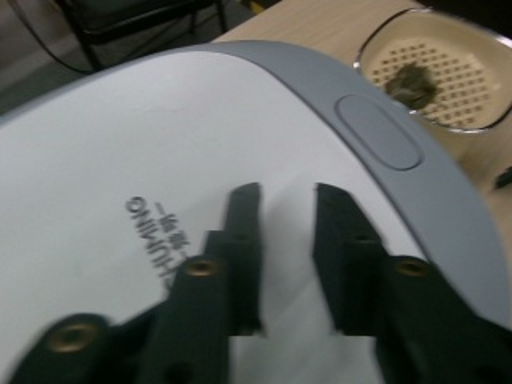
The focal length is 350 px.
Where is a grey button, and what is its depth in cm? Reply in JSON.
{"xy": [380, 133], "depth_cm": 13.0}
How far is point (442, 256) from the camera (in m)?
0.107
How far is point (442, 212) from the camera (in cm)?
12.6
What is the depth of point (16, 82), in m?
1.373
